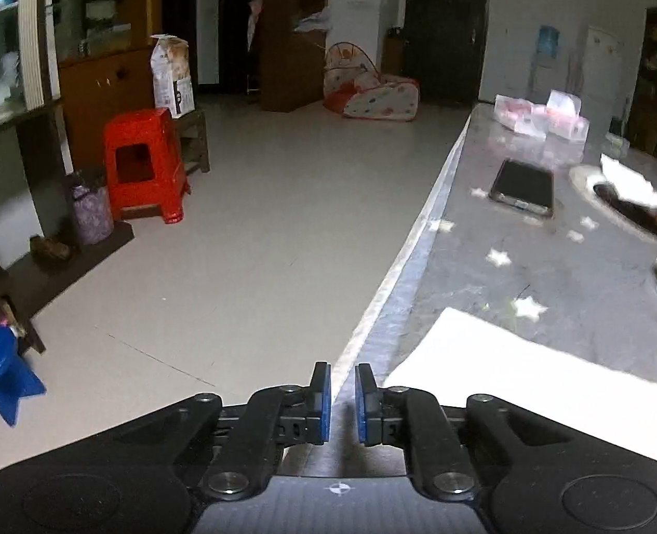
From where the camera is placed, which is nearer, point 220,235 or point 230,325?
point 230,325

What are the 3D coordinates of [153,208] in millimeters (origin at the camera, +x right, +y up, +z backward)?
(-891, 301, -1815)

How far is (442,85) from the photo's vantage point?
430.6cm

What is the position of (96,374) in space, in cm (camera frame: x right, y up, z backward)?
(-72.3, -32.7, -100.8)

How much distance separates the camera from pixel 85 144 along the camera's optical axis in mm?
1446

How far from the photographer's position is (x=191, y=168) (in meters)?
2.249

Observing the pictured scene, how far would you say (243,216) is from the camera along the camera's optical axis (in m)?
1.822

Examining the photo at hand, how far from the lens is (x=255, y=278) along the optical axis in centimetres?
142.7

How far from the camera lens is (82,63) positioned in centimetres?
131.7

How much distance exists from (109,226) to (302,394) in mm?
1655

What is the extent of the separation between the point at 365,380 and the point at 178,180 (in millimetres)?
1832

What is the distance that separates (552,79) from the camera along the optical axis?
12.150 ft

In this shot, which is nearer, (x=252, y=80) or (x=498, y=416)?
(x=498, y=416)

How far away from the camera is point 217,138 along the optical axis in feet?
9.482

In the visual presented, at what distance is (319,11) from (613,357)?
14.062ft

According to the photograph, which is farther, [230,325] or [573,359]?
[230,325]

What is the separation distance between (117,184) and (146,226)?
0.269 meters

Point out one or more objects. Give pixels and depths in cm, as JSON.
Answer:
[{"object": "red stool", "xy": [145, 162], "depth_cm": 159.0}]
